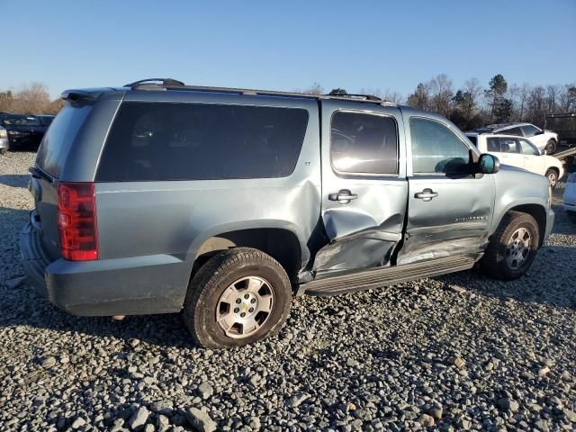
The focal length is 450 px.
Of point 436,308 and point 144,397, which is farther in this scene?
point 436,308

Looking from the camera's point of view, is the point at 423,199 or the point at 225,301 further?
the point at 423,199

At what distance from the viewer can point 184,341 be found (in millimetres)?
3541

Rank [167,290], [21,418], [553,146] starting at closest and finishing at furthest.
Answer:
1. [21,418]
2. [167,290]
3. [553,146]

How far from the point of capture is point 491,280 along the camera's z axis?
5223 mm

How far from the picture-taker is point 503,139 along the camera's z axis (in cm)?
1261

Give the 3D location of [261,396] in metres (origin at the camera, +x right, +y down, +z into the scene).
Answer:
(-0.17, 1.17, 2.89)

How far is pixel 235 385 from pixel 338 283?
1.33 m

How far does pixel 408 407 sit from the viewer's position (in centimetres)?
284

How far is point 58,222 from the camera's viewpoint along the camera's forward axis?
9.55 feet

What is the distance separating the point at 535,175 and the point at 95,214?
4.81 meters

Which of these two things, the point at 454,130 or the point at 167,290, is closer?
the point at 167,290

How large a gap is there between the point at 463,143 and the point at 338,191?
5.79 feet

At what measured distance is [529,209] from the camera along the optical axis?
17.6 ft

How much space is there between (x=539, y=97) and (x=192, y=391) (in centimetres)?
4993

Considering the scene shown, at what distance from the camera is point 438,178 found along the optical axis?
170 inches

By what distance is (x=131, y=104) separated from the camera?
304 centimetres

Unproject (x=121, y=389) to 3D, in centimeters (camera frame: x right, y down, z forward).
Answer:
(-108, 113, 290)

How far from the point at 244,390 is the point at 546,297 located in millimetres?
3585

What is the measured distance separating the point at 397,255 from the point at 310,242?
104 centimetres

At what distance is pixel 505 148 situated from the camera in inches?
496

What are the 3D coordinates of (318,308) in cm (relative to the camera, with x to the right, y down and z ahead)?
(29, 89, 432)

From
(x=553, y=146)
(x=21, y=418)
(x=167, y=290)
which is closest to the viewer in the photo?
(x=21, y=418)
